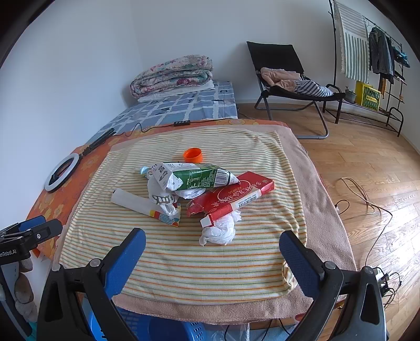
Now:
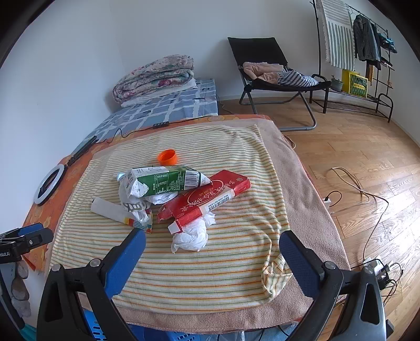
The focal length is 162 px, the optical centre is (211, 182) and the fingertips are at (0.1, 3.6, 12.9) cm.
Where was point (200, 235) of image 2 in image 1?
[229, 230]
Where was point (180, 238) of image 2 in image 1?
[210, 231]
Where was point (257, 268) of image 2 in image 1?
[278, 263]
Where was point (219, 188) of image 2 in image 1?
[247, 188]
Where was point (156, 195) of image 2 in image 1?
[187, 190]
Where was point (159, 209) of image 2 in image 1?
[188, 204]
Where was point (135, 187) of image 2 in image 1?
[170, 181]
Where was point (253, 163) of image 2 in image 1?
[274, 167]
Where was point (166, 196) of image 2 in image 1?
[195, 191]
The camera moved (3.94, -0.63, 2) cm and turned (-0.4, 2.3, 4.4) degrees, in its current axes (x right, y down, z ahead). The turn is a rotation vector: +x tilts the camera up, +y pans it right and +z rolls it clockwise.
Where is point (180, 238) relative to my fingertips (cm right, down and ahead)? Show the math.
Same point in image 1: (210, 231)
Lens distortion: too large to triangulate
Depth ≈ 21.6 cm
Right of the camera ≈ -4.4 cm
Down from the camera ≈ 7.9 cm
From the fingertips = (right, down, depth) − fingertips = (-4.4, 7.9, 21.6) − (0.1, 3.6, 12.9) = (-4.5, 4.3, 8.7) cm
Between the fingers? no
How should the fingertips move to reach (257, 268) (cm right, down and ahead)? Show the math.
Same point in image 1: (278, 263)
Lens distortion: too large to triangulate
Depth ≈ 20.1 cm
Right of the camera ≈ 6.7 cm
Down from the camera ≈ 12.3 cm
From the fingertips = (right, down, depth) − fingertips = (6.7, 12.3, 20.1) − (0.1, 3.6, 12.9) = (6.6, 8.7, 7.2) cm
Between the fingers? no
